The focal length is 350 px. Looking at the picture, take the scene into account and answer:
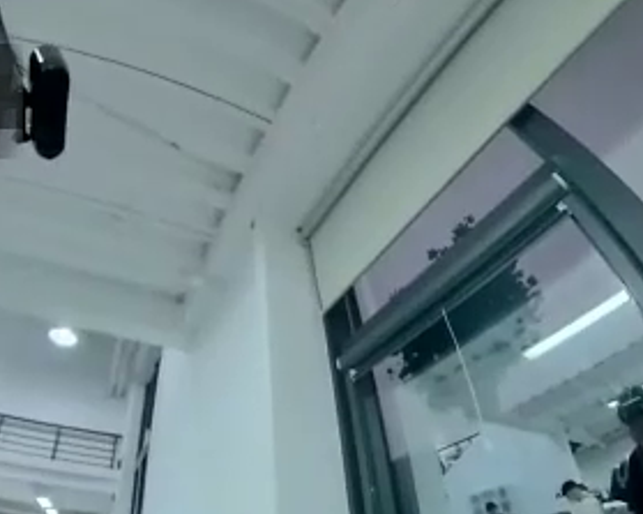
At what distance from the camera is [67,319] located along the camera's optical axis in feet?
6.020

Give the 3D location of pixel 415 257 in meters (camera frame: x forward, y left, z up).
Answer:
(1.147, -0.304, 0.006)

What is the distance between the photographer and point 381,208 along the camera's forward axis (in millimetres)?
1247

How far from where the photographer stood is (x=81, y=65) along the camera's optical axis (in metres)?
1.300

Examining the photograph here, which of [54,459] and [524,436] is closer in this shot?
[524,436]

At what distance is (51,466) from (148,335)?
17.067ft

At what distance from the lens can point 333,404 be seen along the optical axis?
1.065 m

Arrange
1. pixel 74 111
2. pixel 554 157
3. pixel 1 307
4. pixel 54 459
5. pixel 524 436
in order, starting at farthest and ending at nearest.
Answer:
pixel 54 459, pixel 1 307, pixel 74 111, pixel 554 157, pixel 524 436

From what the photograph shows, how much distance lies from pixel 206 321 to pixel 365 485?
4.530 feet

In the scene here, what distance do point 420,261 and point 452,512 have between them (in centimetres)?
73.1

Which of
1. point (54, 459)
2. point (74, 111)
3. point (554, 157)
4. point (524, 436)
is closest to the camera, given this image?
point (524, 436)

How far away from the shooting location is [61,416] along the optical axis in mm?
4799

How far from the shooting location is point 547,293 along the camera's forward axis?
0.755m

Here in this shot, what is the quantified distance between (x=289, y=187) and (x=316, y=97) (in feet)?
1.278

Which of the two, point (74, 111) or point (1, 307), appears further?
point (1, 307)

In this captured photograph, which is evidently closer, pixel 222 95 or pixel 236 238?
pixel 222 95

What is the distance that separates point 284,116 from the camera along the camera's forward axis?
1599 millimetres

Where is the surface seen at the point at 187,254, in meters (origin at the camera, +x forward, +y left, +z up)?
(2.108, 0.826, 0.042)

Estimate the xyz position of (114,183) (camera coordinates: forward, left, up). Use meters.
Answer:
(1.687, 1.059, 0.443)

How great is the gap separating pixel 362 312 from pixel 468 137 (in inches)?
26.09

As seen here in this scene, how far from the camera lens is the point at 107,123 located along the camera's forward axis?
4.889 feet

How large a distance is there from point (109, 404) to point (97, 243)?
485.7cm

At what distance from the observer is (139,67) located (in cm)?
138.3
